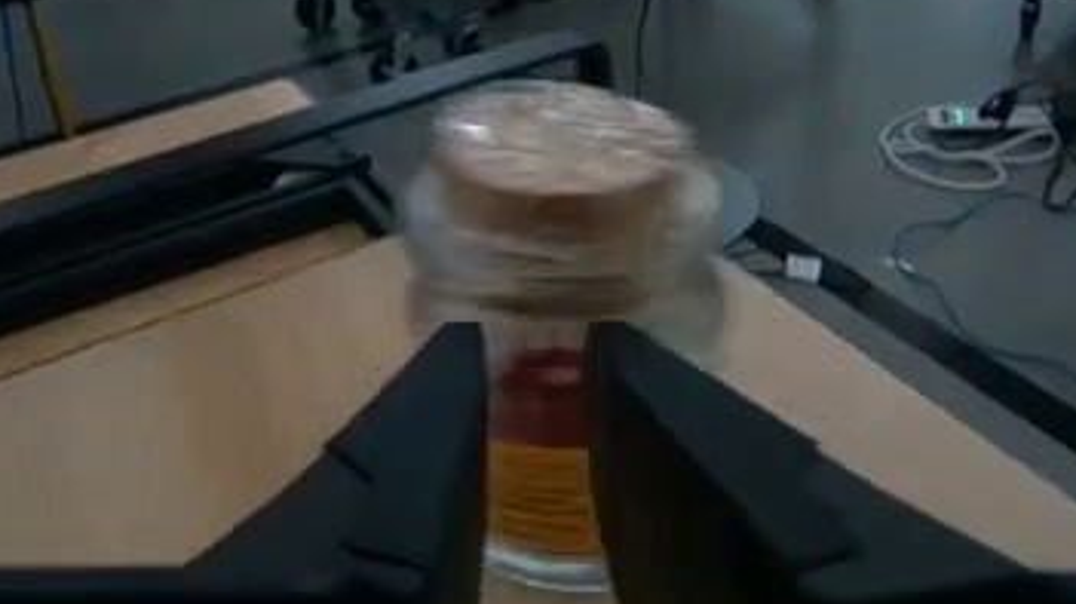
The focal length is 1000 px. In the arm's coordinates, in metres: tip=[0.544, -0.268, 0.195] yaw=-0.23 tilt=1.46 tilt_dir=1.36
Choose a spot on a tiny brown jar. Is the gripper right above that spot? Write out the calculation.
Tiny brown jar: pixel (559, 188)
Where the gripper would land: (536, 361)
Offset right in the picture ~ 0.004 m
Offset up in the picture ~ 0.004 m
Picture right, in the arm's axes = (cos(yaw), sin(yaw)) = (cos(-0.23), sin(-0.23)) = (0.974, -0.228)
Picture up, in the arm's axes = (-sin(yaw), cos(yaw)) = (0.228, 0.974)
Move = offset right * picture right + offset up * picture up = 0.004 * (0.974, -0.228) + 0.004 * (0.228, 0.974) = (0.005, 0.003) m
New position = tip + move = (0.544, -0.268) + (0.005, 0.003) = (0.549, -0.265) m
Distance to move = sqrt(0.005**2 + 0.003**2) = 0.006 m
Lined up (within 0.02 m)? 0.006 < 0.02, so yes
